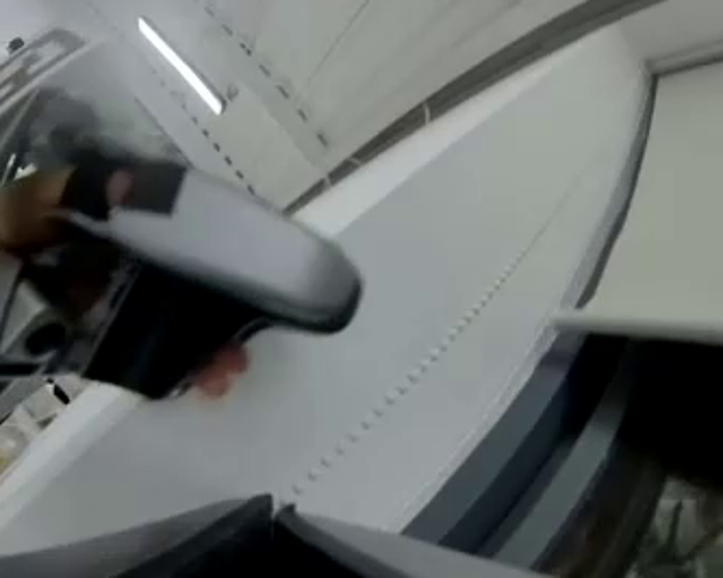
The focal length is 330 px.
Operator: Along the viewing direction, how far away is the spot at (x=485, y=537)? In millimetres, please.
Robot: Approx. 239 mm
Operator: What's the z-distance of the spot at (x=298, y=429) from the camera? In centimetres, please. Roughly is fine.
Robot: Approx. 18 cm
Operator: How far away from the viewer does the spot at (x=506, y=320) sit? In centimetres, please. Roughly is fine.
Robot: Approx. 29 cm
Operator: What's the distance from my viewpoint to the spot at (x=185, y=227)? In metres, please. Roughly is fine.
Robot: Approx. 0.08 m
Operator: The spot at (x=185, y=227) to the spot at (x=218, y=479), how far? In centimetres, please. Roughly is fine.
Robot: Approx. 15 cm
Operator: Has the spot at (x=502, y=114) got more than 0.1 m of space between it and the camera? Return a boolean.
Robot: True
